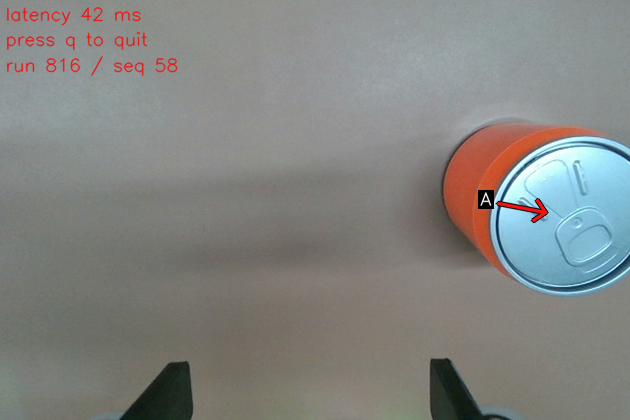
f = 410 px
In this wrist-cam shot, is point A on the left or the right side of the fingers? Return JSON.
{"answer": "right"}
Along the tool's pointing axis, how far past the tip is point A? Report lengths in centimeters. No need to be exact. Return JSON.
{"answer_cm": 25}
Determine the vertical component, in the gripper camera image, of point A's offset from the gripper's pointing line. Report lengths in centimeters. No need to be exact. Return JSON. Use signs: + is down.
{"down_cm": -4}
